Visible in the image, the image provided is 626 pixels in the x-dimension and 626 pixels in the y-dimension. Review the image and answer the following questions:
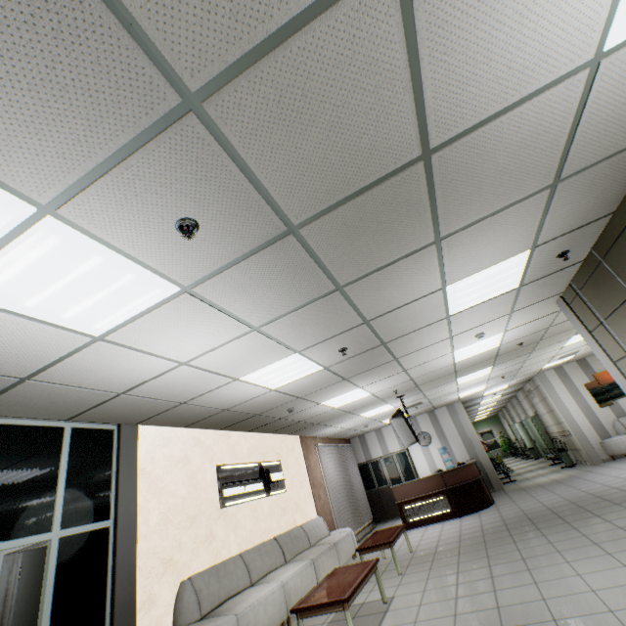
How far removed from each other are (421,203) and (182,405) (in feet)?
14.1

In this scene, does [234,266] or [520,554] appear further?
[520,554]

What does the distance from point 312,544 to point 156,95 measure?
29.1 feet

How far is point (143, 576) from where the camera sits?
13.6 ft

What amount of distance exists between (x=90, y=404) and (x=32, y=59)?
381 cm

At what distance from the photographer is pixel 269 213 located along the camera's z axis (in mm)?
2088

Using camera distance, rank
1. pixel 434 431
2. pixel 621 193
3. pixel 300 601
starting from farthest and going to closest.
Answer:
1. pixel 434 431
2. pixel 300 601
3. pixel 621 193

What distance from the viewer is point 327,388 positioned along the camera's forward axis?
20.0 feet

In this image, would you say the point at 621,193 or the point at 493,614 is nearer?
the point at 621,193

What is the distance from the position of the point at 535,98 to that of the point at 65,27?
2.37 metres

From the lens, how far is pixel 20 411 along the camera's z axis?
3.54 meters

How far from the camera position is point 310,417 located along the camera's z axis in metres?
7.93

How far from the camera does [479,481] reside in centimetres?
947

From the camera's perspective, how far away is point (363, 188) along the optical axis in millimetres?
2133

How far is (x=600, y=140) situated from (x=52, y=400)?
18.6 feet

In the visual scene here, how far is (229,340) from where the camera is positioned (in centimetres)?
346

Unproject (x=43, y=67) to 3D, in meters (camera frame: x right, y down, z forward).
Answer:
(-1.04, -0.94, 1.20)

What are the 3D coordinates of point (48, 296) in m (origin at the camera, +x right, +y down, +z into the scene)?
(-1.86, -0.11, 2.20)

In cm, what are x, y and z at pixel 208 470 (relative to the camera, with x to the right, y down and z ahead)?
(-197, 299, 593)

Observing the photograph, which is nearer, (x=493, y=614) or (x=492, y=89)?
(x=492, y=89)

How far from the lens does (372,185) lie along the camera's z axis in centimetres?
213

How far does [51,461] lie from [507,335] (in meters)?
7.58

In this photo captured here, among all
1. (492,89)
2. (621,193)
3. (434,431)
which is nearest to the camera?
(492,89)
